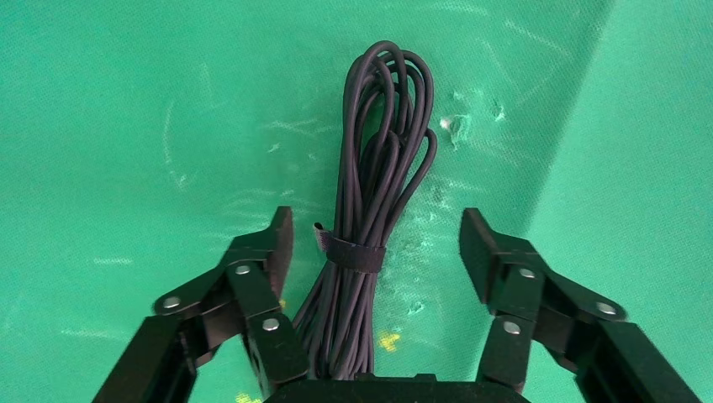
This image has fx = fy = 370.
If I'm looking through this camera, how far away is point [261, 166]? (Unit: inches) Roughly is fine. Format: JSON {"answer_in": 7}
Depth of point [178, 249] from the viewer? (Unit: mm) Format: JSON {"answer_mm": 186}
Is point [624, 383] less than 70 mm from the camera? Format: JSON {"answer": false}
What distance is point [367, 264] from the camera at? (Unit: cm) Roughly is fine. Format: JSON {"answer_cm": 17}
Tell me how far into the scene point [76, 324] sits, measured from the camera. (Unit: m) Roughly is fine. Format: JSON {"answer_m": 0.19}
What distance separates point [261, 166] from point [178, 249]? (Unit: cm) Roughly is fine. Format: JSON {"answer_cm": 6}
